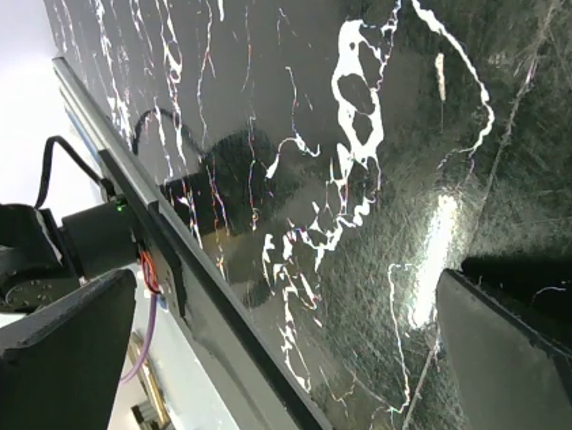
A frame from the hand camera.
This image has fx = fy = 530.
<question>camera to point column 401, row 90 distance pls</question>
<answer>0.140m.</answer>
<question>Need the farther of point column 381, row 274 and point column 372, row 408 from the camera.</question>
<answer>Point column 372, row 408.</answer>
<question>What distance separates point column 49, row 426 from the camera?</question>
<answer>0.097m.</answer>
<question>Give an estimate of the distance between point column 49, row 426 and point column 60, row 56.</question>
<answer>0.642m.</answer>
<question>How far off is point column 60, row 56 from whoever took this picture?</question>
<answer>0.649m.</answer>
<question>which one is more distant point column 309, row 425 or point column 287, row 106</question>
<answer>Point column 309, row 425.</answer>
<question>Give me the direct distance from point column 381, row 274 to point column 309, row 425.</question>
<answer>0.165m.</answer>
